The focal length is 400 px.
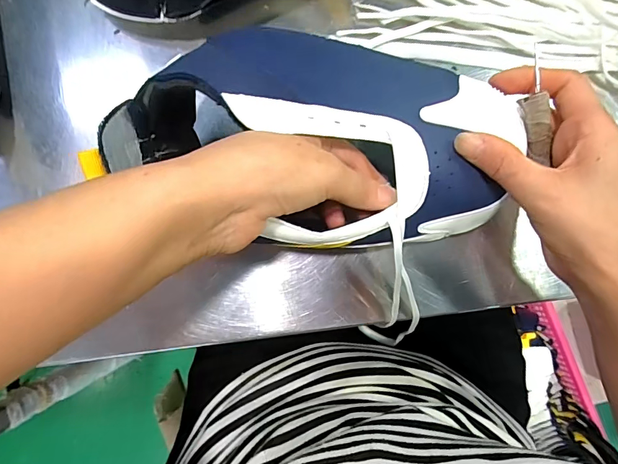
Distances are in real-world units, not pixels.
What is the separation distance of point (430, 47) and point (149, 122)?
0.22m

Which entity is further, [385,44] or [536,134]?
[385,44]

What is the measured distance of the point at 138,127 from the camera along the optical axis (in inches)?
8.89

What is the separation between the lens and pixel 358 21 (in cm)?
31.0

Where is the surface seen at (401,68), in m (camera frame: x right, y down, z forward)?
(0.058, -0.104, 0.252)

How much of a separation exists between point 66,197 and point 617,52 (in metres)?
0.38

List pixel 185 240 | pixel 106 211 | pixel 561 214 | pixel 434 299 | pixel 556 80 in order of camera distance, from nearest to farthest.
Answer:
pixel 106 211
pixel 185 240
pixel 561 214
pixel 556 80
pixel 434 299

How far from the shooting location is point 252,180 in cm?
18.0

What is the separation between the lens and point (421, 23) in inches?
12.12

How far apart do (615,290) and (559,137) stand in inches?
3.56

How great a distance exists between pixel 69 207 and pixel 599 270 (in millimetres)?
254

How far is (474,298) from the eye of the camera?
305 millimetres

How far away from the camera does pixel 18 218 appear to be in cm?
14.9

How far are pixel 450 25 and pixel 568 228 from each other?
190 millimetres

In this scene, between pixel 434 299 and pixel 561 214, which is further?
pixel 434 299

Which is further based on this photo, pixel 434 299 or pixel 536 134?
pixel 434 299

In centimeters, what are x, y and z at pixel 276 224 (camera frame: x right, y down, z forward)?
(-1.8, -0.4, 22.6)

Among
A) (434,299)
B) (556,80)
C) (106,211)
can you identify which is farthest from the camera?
(434,299)

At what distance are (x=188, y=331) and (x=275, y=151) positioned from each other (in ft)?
0.57

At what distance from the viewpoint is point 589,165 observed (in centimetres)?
21.2

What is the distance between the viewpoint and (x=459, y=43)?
1.028 feet

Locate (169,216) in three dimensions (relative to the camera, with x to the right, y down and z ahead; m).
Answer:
(-0.058, -0.006, 0.165)

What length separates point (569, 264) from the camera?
221mm
